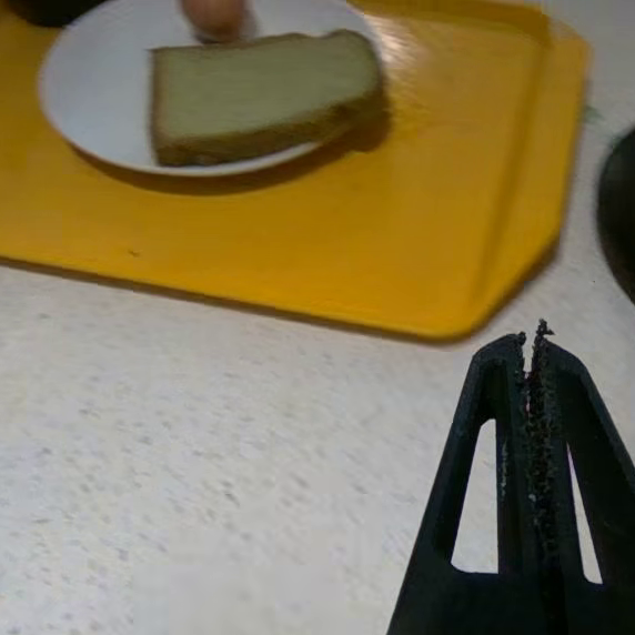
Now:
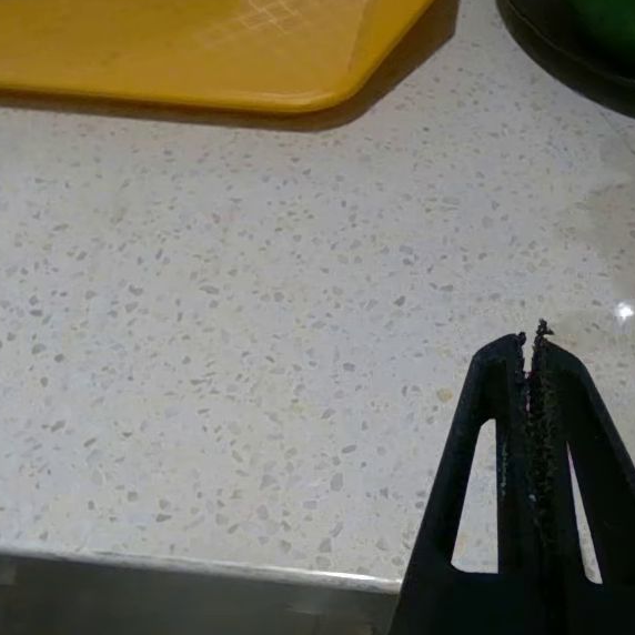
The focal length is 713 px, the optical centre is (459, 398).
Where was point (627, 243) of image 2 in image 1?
out of view
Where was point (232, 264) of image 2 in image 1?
[375, 466]
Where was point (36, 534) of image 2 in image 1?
out of view
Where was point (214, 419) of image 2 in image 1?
[359, 600]
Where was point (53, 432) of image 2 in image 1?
[242, 598]
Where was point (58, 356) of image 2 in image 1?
[245, 534]
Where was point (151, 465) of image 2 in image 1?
[312, 634]
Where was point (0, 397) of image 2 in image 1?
[203, 565]
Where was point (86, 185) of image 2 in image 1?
[265, 383]
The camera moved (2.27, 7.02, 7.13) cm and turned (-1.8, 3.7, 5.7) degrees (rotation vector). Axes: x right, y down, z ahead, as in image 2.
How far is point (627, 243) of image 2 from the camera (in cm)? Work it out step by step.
Same point in image 1: out of view, so can't triangulate
Depth ~ 25.5 cm
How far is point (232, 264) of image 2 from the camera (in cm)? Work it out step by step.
Same point in image 1: (375, 466)
Lens distortion: small
Corrected for the turn = (375, 466) rotated by (1.8, -3.7, -5.7) degrees = (334, 454)
Disparity in y = 454 - 264 = 190 px
Pixels from centre = 454 - 398 = 56 px
Depth = (focal length * move down - pixels from centre * move ahead) / disparity = (713 * 7.02 - 56 * 7.13) / 190 = (5005.26 - 399.28) / 190 = 4605.98 / 190 = 24.2 cm
